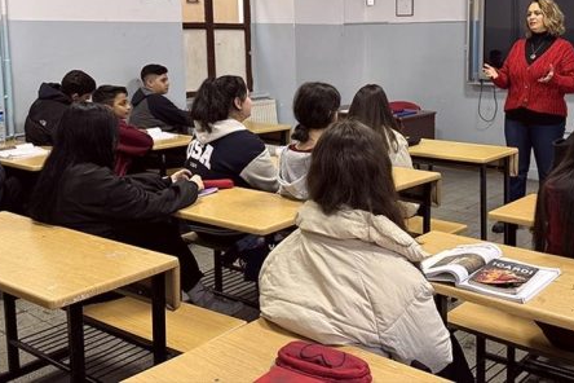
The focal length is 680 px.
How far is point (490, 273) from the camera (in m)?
1.787
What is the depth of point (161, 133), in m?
4.762
